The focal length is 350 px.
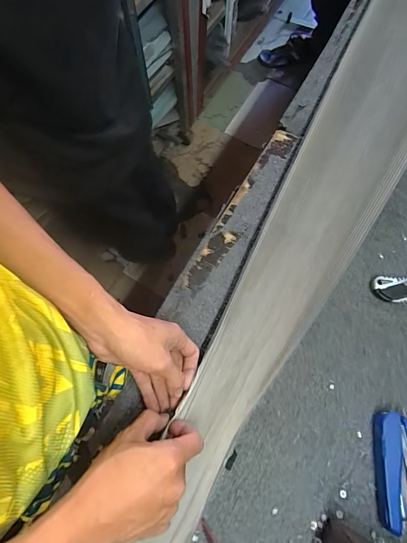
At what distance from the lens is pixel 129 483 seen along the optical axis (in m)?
0.33

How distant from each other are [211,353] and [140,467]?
0.467 ft

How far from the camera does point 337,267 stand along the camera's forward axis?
1.560 ft

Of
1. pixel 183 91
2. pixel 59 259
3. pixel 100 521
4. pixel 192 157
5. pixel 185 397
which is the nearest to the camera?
pixel 100 521

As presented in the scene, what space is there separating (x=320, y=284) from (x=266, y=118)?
142.6 centimetres

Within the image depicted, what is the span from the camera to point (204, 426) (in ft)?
1.37

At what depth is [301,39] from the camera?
1764 mm

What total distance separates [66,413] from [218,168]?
1395mm

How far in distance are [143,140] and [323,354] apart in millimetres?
550

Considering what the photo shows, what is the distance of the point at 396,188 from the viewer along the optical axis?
19.79 inches

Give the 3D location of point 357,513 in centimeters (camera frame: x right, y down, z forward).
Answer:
(16.7, 25.8, 41.2)

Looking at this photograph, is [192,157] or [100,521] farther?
[192,157]

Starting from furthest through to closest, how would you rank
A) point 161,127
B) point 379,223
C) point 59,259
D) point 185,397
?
point 161,127
point 379,223
point 185,397
point 59,259

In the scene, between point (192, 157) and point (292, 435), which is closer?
point (292, 435)

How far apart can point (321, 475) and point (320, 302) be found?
19.5cm

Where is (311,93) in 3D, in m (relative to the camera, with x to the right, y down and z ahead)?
(0.186, -0.308, 0.564)

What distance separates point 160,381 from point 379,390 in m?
0.27

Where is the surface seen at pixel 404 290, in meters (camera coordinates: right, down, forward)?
(0.264, 0.022, 0.460)

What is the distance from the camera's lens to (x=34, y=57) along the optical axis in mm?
429

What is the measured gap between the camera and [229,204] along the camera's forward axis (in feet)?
1.72

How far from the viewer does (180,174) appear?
158.0 cm

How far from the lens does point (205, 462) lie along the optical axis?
1.355ft

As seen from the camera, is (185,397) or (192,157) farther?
(192,157)
